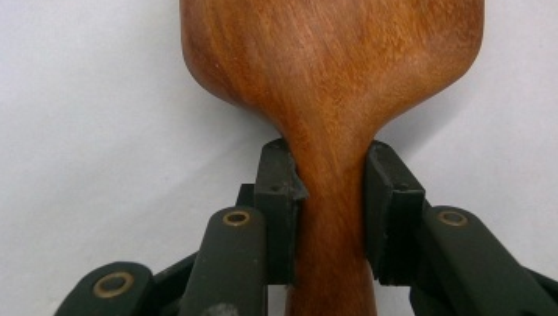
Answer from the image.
How far is the point at column 155, row 232 from me, looking through this camera? Answer: 11.5 centimeters
Determine whether the point at column 382, row 30 is positioned farther from the camera than the point at column 487, row 77. Answer: no
How far are the point at column 471, row 3 and the point at column 155, row 232 from each other? Answer: 11.4 centimeters
